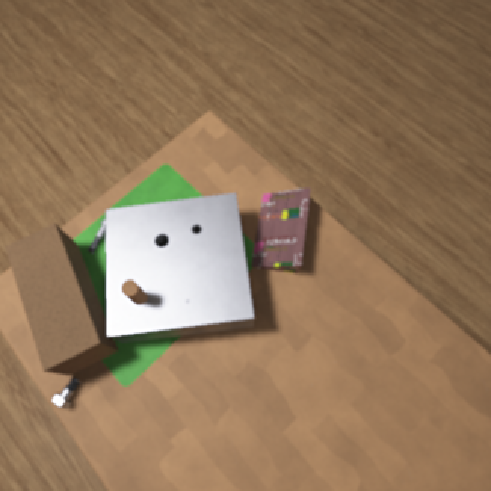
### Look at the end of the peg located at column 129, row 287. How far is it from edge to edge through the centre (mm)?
24

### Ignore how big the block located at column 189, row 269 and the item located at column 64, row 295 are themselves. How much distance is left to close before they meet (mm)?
9

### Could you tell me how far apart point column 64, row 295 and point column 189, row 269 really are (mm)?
182

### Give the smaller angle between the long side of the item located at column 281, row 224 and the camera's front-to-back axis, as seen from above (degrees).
10

